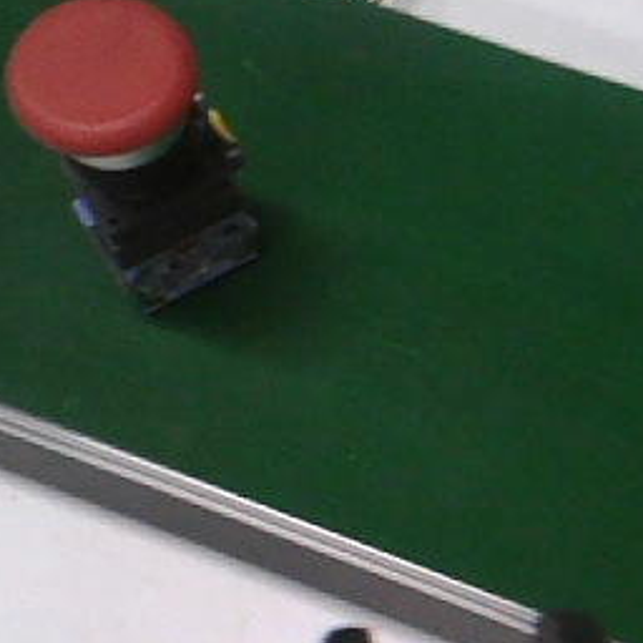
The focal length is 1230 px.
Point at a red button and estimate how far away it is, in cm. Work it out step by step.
Pixel: (101, 74)
Edge pixels: (6, 75), (197, 75)
Size in the image = 197 - 6 = 191 px
Real size ≈ 3.5 cm
Depth = focal length · real size / size in the image = 1230 · 3.5 / 191 = 22.5 cm
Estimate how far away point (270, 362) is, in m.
0.303
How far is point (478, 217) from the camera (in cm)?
32.1
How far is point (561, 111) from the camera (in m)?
0.334
